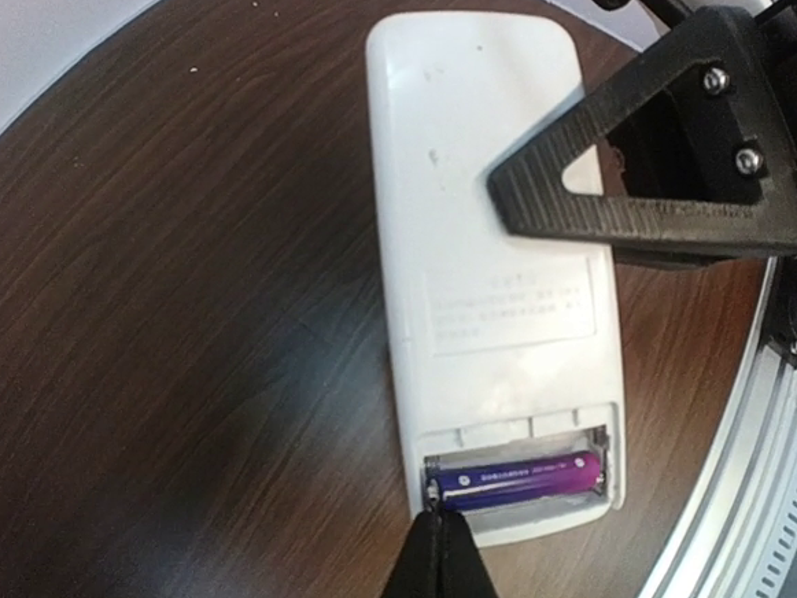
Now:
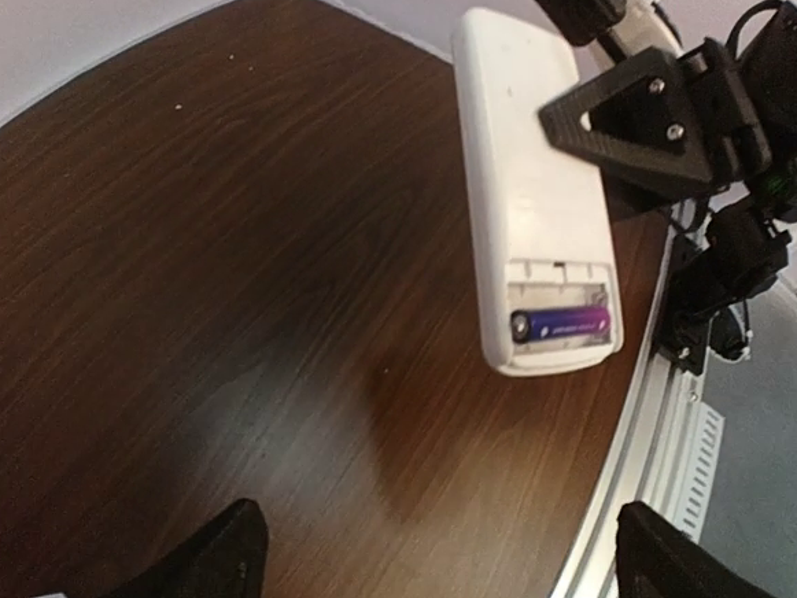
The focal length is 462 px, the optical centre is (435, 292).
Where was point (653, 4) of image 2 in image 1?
out of view
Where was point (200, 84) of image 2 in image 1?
[220, 39]
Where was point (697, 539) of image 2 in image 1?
[785, 575]
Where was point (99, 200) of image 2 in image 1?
[108, 190]
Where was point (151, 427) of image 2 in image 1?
[165, 452]
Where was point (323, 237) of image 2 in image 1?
[359, 213]
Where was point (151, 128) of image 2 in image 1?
[164, 98]
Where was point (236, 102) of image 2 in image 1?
[259, 55]
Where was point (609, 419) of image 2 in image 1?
[705, 433]
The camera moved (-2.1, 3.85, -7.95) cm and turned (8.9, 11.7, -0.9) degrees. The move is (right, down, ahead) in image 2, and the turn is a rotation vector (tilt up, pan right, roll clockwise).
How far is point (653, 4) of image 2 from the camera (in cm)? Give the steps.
In image 1: out of view, so can't triangulate
Depth by eye ≈ 18.6 cm
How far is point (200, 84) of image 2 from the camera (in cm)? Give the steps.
In image 1: (220, 39)
Lens distortion: too large to triangulate
Depth by eye ≈ 44.4 cm
